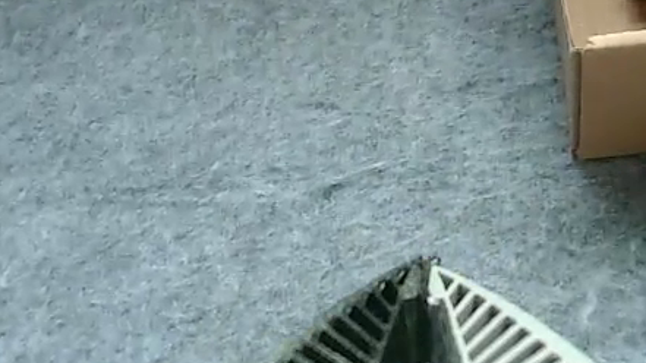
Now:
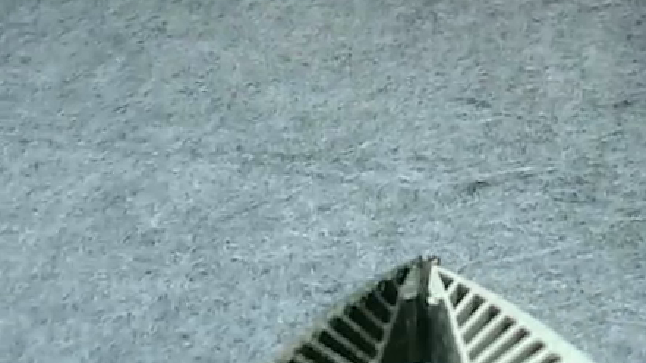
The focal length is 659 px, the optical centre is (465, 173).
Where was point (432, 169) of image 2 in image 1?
[287, 179]
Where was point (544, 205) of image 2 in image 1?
[399, 198]
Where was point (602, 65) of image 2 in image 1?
[443, 50]
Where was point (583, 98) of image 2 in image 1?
[428, 86]
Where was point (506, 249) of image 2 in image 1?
[366, 247]
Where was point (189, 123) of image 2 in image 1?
[31, 171]
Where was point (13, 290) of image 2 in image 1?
out of view
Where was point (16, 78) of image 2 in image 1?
out of view
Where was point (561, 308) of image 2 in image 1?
hidden
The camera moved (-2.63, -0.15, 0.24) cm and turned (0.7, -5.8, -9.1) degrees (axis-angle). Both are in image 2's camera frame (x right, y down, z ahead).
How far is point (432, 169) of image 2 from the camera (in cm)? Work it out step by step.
Match in image 1: (287, 179)
Lens distortion: small
Corrected for the turn = (287, 179) rotated by (-0.7, 5.8, 9.1) degrees = (357, 164)
Parallax in x = 357 − 432 = -75 px
Pixels from centre = 357 − 465 = -108 px
Depth = (focal length × move right − pixels from centre × move ahead) / parallax = (659 × (-2.63) − (-108) × 0.24) / (-75) = (-1733.17 − (-25.92)) / (-75) = -1707.25 / (-75) = 22.8 cm
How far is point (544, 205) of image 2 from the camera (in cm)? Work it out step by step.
Match in image 1: (399, 198)
Lens distortion: small
Corrected for the turn = (399, 198) rotated by (-0.7, 5.8, 9.1) degrees = (462, 200)
Parallax in x = 462 − 544 = -82 px
Pixels from centre = 462 − 465 = -3 px
Depth = (focal length × move right − pixels from centre × move ahead) / parallax = (659 × (-2.63) − (-3) × 0.24) / (-82) = (-1733.17 − (-0.72)) / (-82) = -1732.45 / (-82) = 21.1 cm
